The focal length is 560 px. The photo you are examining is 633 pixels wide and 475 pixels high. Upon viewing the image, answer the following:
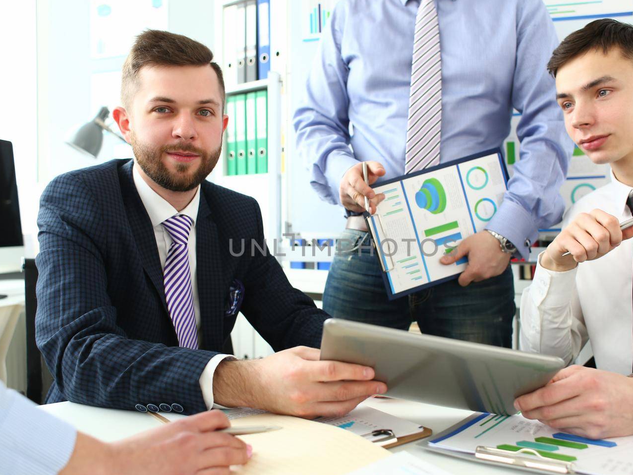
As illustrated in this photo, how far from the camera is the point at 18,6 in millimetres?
3745

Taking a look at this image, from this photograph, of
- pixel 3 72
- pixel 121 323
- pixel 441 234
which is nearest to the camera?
pixel 121 323

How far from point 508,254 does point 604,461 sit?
0.83m

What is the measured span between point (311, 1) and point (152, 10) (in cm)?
147

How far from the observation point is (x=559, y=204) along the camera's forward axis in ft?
5.17

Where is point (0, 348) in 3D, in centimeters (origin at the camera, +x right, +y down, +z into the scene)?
(-133, 47, 239)

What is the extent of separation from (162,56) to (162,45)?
0.11 feet

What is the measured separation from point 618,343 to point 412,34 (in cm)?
99

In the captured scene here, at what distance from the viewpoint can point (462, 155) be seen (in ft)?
5.01

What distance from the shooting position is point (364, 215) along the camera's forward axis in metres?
1.39

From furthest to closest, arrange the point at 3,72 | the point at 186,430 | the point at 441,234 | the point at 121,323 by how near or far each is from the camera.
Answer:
the point at 3,72
the point at 441,234
the point at 121,323
the point at 186,430

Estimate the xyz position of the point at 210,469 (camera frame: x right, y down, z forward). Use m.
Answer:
(-0.11, 0.25, 0.59)

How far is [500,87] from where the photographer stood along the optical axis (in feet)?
5.03

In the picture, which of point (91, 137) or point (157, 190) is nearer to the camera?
point (157, 190)

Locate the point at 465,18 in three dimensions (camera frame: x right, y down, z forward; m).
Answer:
(0.42, -0.62, 1.56)

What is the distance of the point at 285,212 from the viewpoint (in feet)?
8.90

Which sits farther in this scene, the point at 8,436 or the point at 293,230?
the point at 293,230

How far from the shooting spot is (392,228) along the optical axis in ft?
4.58

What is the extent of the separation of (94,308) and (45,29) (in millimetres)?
3488

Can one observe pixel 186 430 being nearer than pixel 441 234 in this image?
Yes

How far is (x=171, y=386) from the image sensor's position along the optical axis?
2.84 feet

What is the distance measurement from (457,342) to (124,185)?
911mm

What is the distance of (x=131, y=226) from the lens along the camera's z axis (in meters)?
1.19
